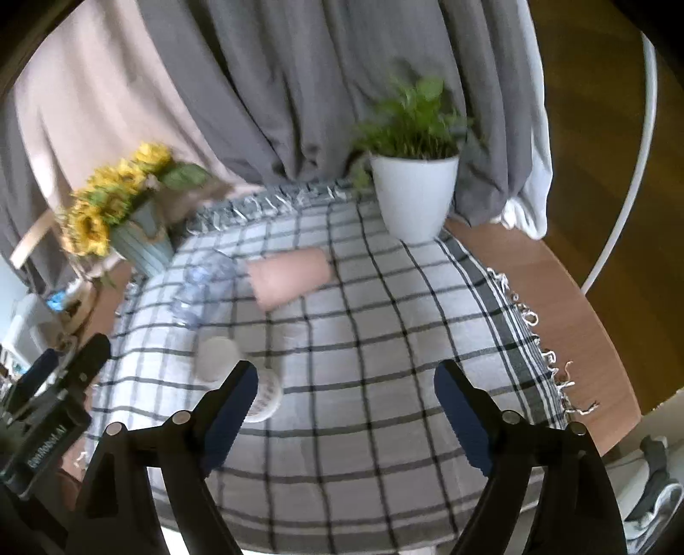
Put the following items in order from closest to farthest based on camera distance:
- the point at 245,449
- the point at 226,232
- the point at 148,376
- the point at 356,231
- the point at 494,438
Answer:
the point at 494,438, the point at 245,449, the point at 148,376, the point at 356,231, the point at 226,232

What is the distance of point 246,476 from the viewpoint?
0.225m

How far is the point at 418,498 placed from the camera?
0.639 ft

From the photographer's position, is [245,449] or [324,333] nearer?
[245,449]

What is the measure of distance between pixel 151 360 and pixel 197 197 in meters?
0.395

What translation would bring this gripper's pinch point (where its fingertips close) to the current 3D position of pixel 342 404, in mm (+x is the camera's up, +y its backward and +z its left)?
(-88, -148, 5)

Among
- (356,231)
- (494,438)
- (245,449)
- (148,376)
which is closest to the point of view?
(494,438)

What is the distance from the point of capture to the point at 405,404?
26.7cm

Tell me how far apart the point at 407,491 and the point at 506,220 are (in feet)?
1.641

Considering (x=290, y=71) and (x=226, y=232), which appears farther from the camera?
(x=226, y=232)

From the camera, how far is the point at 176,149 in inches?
16.38

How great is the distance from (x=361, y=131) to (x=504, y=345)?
0.349 meters

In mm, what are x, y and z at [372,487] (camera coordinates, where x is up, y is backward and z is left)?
(-194, -210, -27)

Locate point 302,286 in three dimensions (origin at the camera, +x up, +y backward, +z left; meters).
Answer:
(0.010, -0.362, 0.060)

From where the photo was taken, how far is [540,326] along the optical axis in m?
0.305

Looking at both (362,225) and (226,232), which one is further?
(226,232)

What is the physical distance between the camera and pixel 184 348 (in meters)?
0.347

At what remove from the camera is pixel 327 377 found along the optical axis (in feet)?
0.991

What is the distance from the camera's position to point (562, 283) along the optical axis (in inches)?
13.79

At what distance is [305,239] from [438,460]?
0.421 m

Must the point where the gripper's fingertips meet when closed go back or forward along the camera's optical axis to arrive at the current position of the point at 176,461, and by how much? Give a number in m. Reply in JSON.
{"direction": "back", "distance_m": 0.079}

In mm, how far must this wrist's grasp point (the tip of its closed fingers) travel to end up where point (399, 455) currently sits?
174

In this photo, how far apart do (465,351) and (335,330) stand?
17.0 cm

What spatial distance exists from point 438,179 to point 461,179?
143mm

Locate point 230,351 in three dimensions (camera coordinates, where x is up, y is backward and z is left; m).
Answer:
(-0.056, -0.231, 0.110)

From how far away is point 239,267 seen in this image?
419 millimetres

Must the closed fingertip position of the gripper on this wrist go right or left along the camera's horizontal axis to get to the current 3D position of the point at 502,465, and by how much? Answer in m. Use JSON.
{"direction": "right", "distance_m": 0.042}
